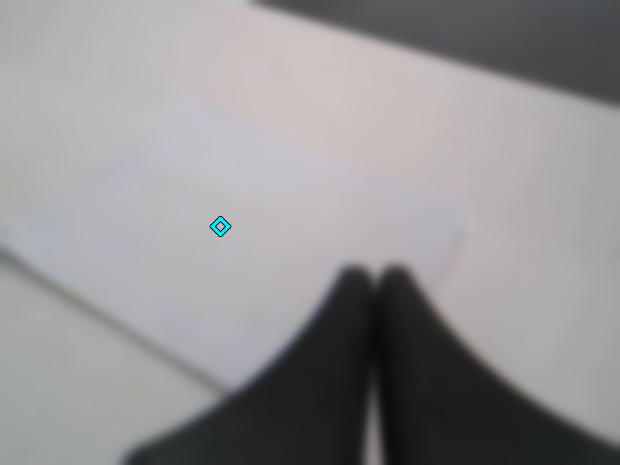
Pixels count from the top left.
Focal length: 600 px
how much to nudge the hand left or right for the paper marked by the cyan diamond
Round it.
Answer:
11 centimeters left
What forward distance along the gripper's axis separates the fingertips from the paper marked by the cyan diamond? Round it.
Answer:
34 centimeters
